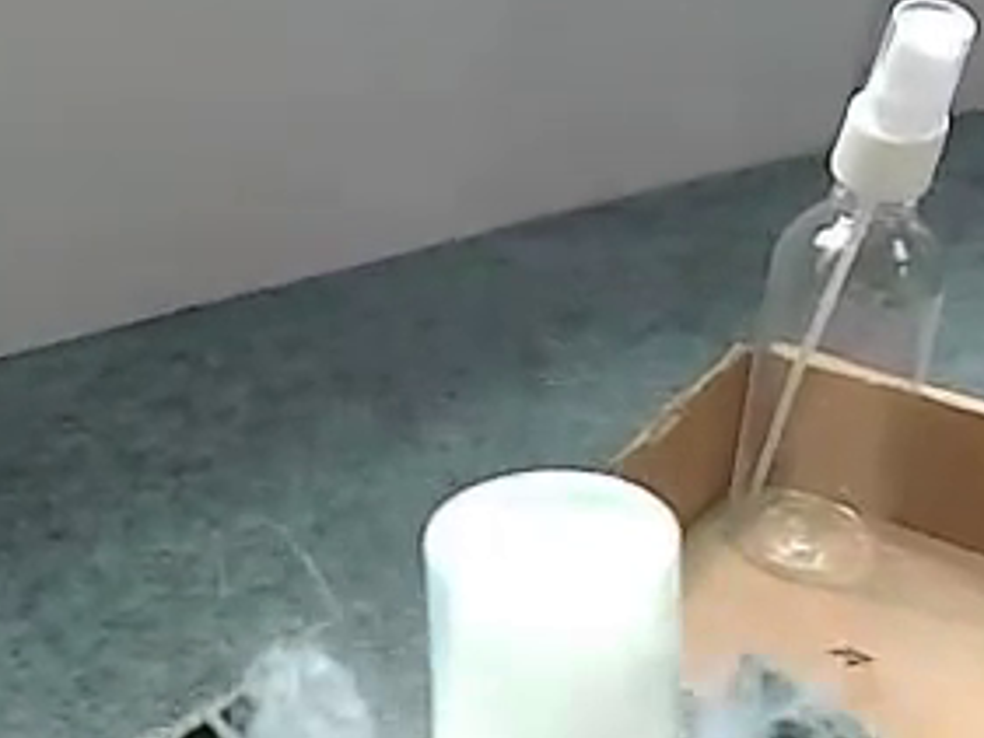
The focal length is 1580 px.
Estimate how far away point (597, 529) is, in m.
0.11
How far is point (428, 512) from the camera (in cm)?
43.3
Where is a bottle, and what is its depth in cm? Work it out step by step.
Position in the image: (852, 292)
Endpoints: (771, 269), (940, 302)
Span in pixels = √((940 − 771)² + (302 − 269)²) = 172 px
Real span ≈ 4.0 cm
Distance from the camera = focal length × real span ÷ span in pixels = 1580 × 4.0 ÷ 172 = 36.7 cm
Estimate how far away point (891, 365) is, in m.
0.39
